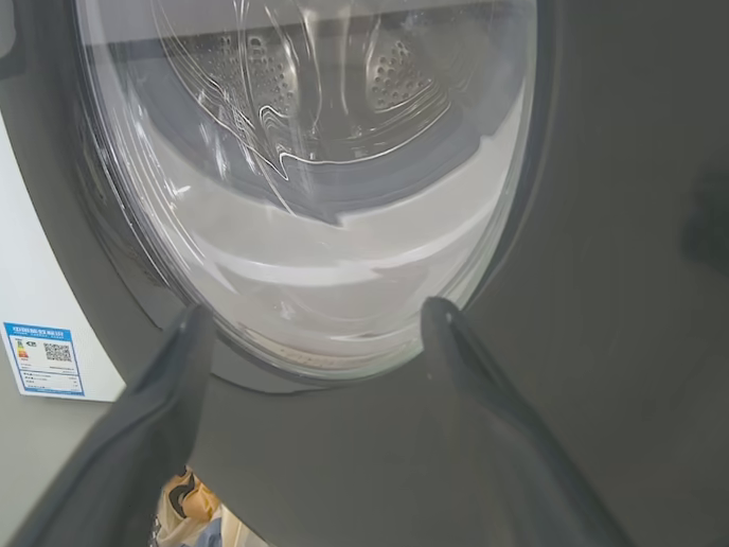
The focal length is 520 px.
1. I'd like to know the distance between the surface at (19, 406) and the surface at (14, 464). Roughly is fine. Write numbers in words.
Seven centimetres.
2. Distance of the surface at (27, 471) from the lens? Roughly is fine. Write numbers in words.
Fifty-three centimetres.
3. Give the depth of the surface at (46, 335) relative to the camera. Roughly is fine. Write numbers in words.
Fifty-one centimetres.
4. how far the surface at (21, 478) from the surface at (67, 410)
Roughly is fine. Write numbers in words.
Eight centimetres.
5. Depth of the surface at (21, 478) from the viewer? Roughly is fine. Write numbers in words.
Fifty-two centimetres.
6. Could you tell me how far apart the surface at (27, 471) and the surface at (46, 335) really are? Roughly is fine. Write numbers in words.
Fourteen centimetres.
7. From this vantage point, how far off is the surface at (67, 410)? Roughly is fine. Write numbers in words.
Fifty-nine centimetres.
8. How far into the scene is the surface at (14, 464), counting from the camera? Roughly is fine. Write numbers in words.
Fifty-three centimetres.
